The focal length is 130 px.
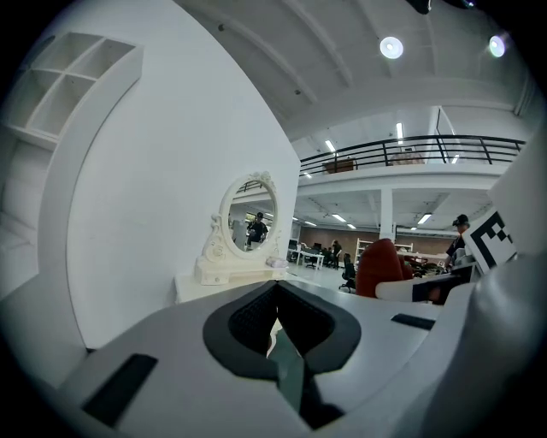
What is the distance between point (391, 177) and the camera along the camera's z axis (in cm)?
196.3

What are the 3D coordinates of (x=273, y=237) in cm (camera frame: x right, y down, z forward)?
(-1.0, 17.8, 111.2)

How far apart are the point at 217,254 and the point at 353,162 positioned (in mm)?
3480

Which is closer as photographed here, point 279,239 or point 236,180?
point 236,180

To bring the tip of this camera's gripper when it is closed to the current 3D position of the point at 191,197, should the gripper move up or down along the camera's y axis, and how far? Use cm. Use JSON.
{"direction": "up", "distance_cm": 16.6}

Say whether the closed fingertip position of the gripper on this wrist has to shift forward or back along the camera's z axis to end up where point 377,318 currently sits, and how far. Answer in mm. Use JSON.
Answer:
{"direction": "back", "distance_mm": 70}

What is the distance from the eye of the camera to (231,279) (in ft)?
2.554

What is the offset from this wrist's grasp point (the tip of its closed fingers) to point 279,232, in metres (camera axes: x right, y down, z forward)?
(0.028, 0.085, 1.053)

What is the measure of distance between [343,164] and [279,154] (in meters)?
2.577

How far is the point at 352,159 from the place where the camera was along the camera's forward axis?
110.69 inches

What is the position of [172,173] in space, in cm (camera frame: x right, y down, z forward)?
(-55.6, -23.7, 57.1)

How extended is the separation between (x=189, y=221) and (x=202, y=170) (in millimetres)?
313

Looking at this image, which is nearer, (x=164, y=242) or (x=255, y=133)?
(x=164, y=242)

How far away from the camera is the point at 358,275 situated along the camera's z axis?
0.543 feet

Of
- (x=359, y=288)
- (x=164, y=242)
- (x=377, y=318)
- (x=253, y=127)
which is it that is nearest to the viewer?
(x=377, y=318)

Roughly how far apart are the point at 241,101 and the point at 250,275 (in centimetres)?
141.0

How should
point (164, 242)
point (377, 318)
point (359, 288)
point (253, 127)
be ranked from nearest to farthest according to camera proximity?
point (377, 318) < point (359, 288) < point (164, 242) < point (253, 127)

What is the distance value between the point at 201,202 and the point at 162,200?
213 millimetres

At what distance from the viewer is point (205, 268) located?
27.90 inches

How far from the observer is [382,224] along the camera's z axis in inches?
77.24

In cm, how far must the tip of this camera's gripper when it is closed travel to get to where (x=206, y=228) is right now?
74.7

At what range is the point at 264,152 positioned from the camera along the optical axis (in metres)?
1.036

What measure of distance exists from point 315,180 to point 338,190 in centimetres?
67.5

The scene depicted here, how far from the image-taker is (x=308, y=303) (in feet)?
0.225

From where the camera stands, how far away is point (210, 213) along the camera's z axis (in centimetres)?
74.3

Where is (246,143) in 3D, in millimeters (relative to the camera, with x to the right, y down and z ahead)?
(-218, -566, 900)

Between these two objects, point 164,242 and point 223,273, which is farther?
point 223,273
